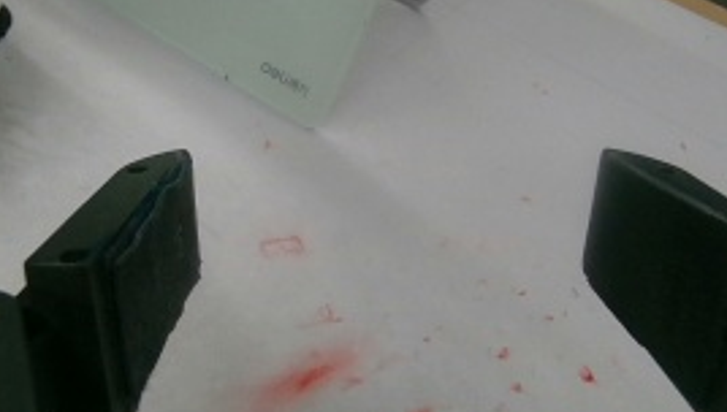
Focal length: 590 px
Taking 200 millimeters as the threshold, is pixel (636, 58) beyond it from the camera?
Yes.
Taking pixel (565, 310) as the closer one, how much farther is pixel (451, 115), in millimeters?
55 millimeters.
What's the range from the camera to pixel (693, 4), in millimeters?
422 millimeters.
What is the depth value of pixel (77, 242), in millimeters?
70 millimeters.
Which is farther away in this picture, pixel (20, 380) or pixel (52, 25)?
Pixel (52, 25).
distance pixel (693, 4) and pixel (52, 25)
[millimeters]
418 millimeters.
